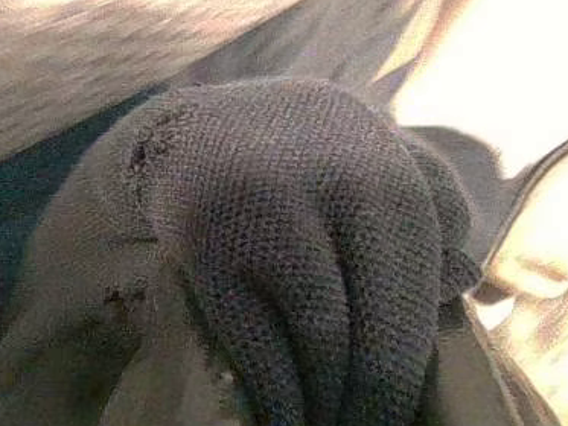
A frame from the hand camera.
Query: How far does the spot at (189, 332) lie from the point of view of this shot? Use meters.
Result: It's roughly 0.064 m from the lens.
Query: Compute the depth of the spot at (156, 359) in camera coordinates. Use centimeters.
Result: That's 6.5 cm.
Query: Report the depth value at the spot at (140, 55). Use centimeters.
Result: The spot at (140, 55) sits about 15.9 cm away.
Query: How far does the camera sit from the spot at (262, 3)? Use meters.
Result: The camera is 0.191 m from the spot at (262, 3).
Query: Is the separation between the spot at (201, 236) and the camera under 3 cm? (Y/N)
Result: N.
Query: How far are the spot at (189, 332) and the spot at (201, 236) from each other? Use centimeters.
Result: About 1.0 cm.
